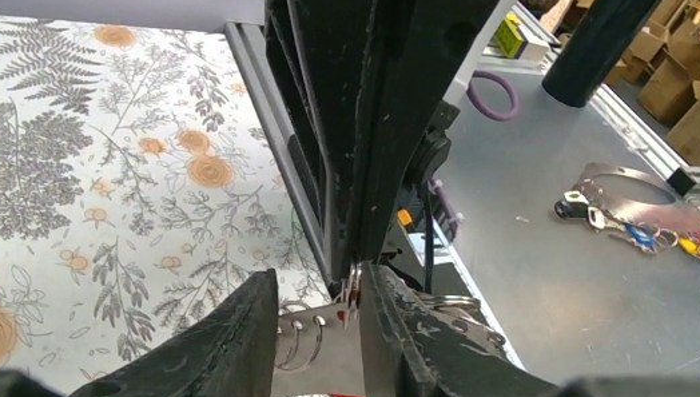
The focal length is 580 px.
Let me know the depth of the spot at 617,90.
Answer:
About 317.3 cm from the camera.
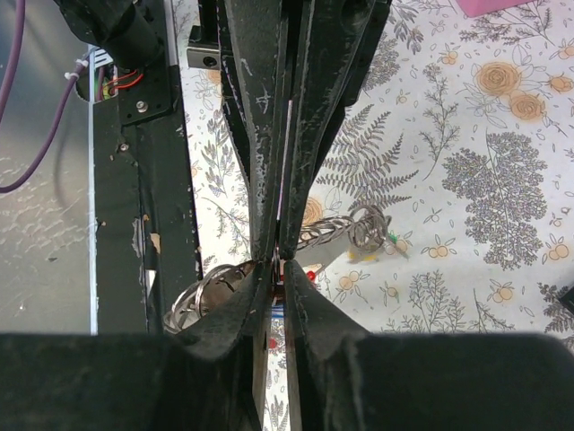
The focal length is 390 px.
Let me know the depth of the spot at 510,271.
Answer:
About 33.6 cm from the camera.
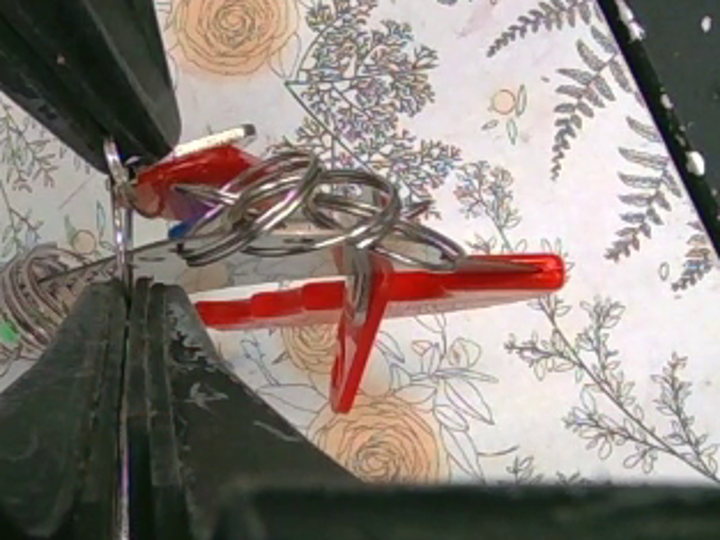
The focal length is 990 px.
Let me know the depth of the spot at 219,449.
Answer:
About 8.5 cm from the camera.
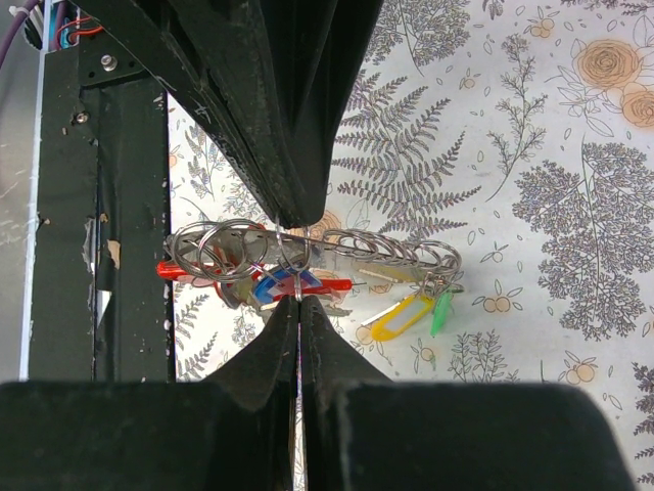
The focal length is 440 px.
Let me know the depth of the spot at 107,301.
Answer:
About 33.4 cm from the camera.
